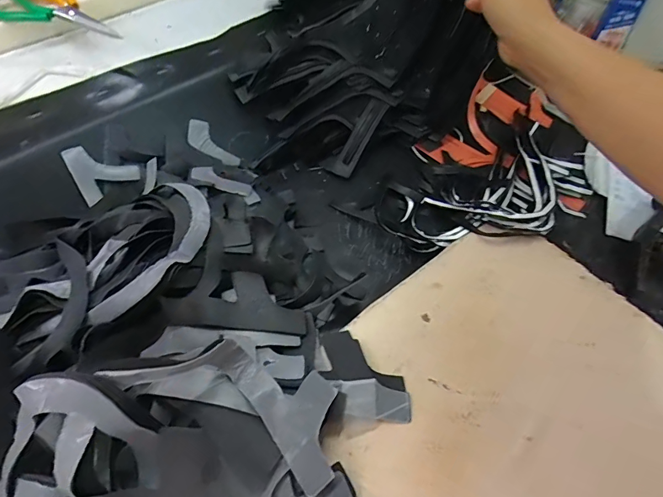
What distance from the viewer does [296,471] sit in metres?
0.280

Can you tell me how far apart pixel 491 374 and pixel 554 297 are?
106 mm

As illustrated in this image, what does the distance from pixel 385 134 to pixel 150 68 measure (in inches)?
11.75

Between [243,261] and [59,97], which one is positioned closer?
[243,261]

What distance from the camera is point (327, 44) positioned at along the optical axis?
0.501 meters

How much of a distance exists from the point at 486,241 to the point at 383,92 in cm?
23.1

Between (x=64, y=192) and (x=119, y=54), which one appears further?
(x=119, y=54)

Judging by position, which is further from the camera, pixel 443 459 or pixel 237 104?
pixel 237 104

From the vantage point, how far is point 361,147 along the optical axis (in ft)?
1.676

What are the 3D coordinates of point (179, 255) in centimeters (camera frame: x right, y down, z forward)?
(-13.1, 0.6, 35.5)

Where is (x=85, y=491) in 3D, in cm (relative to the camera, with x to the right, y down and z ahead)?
(-15.2, 15.0, 25.4)

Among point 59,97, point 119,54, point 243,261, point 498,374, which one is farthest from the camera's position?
point 119,54

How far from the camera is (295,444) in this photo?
285 millimetres

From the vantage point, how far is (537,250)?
0.418 meters

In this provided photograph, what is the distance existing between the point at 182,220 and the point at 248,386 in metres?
0.165

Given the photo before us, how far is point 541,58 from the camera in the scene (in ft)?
1.192

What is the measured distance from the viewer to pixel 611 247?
46.4 centimetres

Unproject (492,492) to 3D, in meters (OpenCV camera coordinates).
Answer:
(0.116, 0.175, 0.295)

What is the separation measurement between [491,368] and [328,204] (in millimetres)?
243

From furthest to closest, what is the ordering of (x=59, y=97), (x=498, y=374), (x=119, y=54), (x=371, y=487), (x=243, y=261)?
(x=119, y=54) > (x=59, y=97) > (x=243, y=261) > (x=498, y=374) > (x=371, y=487)

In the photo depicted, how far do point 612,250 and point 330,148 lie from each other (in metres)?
0.343

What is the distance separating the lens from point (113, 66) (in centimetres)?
49.2

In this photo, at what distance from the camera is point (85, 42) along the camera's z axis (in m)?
0.525
